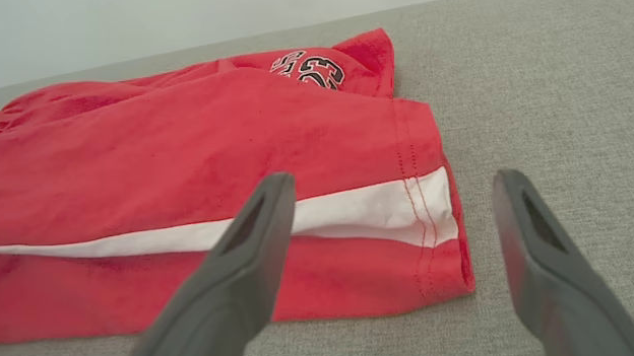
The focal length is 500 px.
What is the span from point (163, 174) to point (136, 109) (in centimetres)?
5.5

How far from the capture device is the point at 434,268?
195 mm

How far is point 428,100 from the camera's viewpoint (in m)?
0.300

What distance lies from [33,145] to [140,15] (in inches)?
19.85

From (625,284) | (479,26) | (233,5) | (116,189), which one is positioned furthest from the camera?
(233,5)

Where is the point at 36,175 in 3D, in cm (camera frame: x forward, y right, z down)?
(27.8, -14.0, -0.1)

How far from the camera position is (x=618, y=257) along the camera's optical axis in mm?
184

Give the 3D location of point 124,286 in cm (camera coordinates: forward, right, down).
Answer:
(24.0, -8.4, 4.8)

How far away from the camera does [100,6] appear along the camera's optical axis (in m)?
0.745

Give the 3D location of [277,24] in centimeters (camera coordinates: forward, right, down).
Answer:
(70.4, -5.2, -21.4)

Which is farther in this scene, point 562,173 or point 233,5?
point 233,5

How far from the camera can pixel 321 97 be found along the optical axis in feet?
0.831

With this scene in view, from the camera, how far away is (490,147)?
251mm

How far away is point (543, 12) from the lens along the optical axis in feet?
1.195

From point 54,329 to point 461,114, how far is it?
23.3cm

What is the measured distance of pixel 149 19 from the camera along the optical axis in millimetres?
741

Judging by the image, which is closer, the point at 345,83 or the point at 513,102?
the point at 513,102

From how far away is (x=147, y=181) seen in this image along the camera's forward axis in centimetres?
25.5

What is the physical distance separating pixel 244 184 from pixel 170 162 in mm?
45

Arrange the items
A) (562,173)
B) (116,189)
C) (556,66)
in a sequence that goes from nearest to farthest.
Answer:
(562,173) < (116,189) < (556,66)

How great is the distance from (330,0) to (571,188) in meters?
0.523

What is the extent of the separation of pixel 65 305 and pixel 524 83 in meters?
0.270

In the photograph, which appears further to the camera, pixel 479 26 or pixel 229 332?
pixel 479 26
